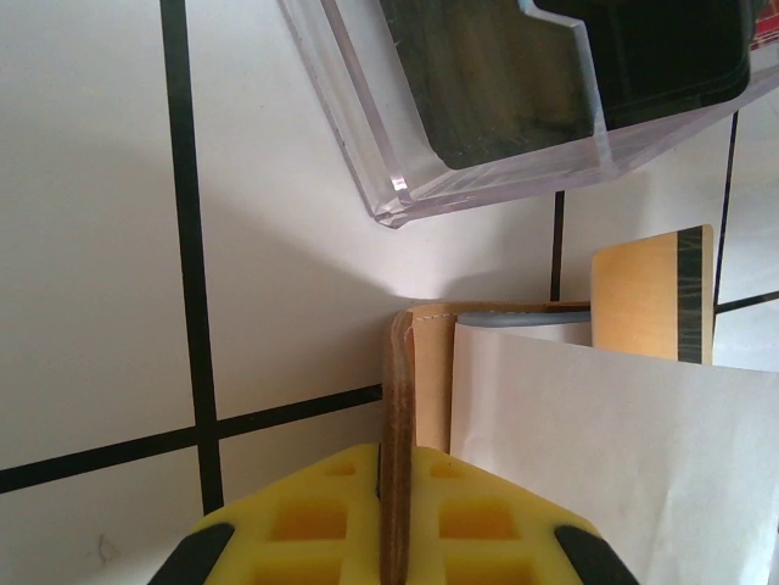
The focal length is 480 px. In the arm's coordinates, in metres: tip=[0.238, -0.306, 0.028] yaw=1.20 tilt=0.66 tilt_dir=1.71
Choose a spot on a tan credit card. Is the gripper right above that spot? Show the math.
Tan credit card: at (653, 283)
Where the gripper would land: (345, 433)
Error right in the image ~ 0.070 m
Error up in the image ~ 0.033 m
Image right, in the arm's axes = (cos(yaw), sin(yaw)) = (cos(1.20), sin(1.20)) = (0.362, 0.932)
Image up, in the arm's axes = (-sin(yaw), cos(yaw)) = (-0.932, 0.362)
Move = error right * image right + error up * image up = 0.070 * (0.362, 0.932) + 0.033 * (-0.932, 0.362) = (-0.005, 0.077) m
New position = tip + move = (0.238, -0.306) + (-0.005, 0.077) = (0.233, -0.229) m
Distance to move = sqrt((-0.005)**2 + 0.077**2) = 0.077 m
Lined up (within 0.02 m)? 0.077 >= 0.02, so no
